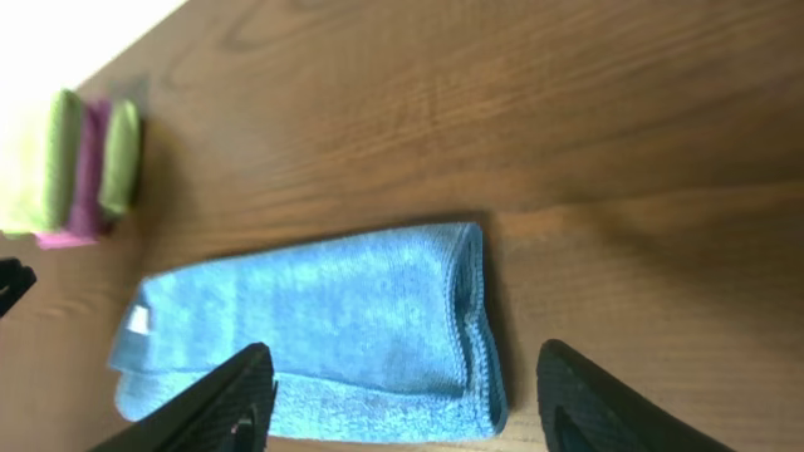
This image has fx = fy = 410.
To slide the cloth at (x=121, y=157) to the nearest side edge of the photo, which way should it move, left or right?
Left
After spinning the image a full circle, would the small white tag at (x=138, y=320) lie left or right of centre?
Left
